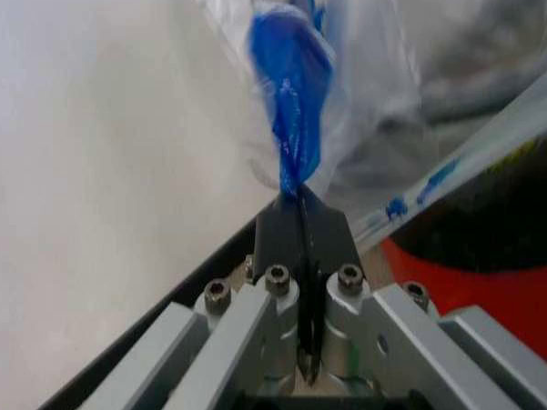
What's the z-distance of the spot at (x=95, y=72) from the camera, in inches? About 16.2 inches.
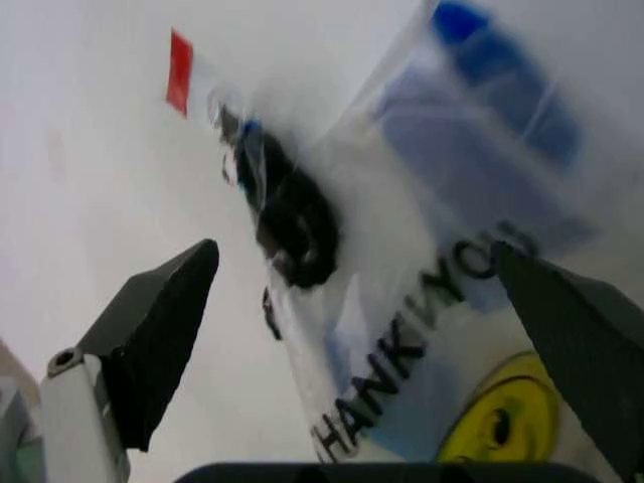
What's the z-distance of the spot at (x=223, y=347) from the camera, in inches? About 20.0 inches.
